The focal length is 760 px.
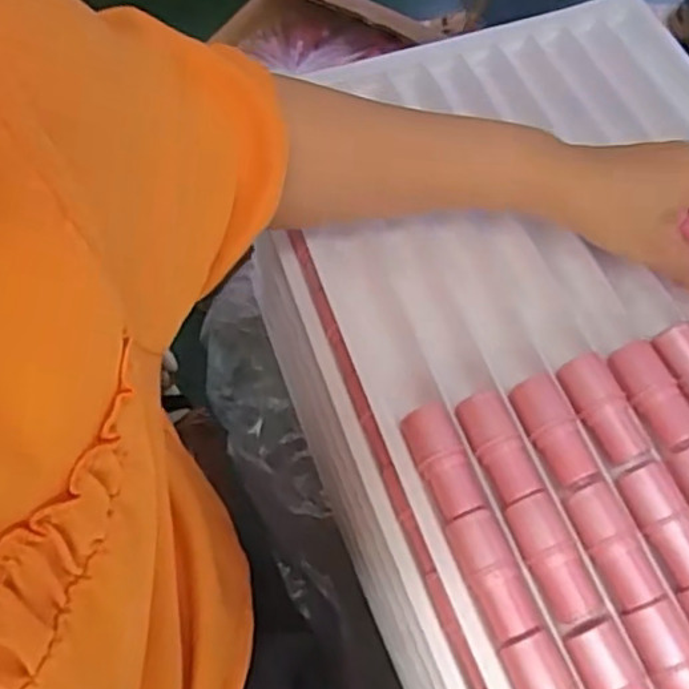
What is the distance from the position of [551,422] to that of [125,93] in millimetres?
270

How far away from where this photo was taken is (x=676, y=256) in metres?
0.42

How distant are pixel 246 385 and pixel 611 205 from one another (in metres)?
0.44

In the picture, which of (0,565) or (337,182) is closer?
(0,565)

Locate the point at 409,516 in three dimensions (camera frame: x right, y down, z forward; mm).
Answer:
(33, 85, 419)

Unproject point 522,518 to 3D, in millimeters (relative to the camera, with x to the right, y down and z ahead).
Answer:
(87, 81, 396)

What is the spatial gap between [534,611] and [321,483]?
352 millimetres

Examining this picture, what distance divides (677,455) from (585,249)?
0.13 meters

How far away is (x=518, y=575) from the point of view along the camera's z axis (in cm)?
38.4

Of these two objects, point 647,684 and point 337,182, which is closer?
point 647,684

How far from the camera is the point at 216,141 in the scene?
296 millimetres

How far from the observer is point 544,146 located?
1.418 feet

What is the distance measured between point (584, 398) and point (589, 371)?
0.048 feet

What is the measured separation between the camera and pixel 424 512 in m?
0.41

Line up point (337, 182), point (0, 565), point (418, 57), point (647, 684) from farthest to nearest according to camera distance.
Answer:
1. point (418, 57)
2. point (337, 182)
3. point (647, 684)
4. point (0, 565)

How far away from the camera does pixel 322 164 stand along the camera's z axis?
42.1 centimetres

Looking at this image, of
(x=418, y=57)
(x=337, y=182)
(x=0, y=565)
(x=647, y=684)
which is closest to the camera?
(x=0, y=565)

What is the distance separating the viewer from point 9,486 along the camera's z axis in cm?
19.4

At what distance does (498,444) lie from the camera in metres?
0.41

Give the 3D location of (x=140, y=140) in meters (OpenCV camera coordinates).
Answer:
(-0.078, -0.080, 0.282)

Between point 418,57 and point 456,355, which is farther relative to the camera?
point 418,57

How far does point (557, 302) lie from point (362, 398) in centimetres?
12.9

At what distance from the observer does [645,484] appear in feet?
1.31
